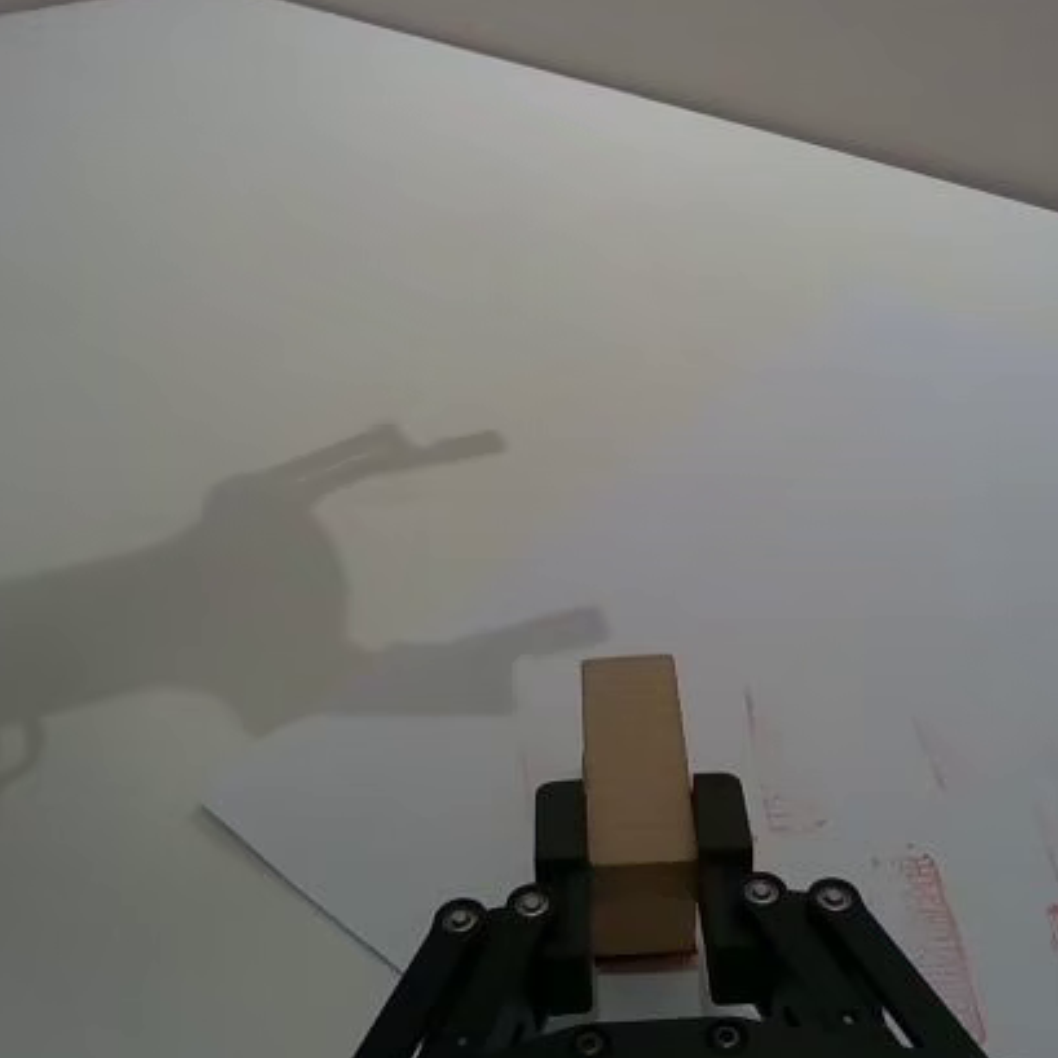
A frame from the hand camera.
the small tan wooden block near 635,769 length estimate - 5 cm
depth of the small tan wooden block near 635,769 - 17 cm
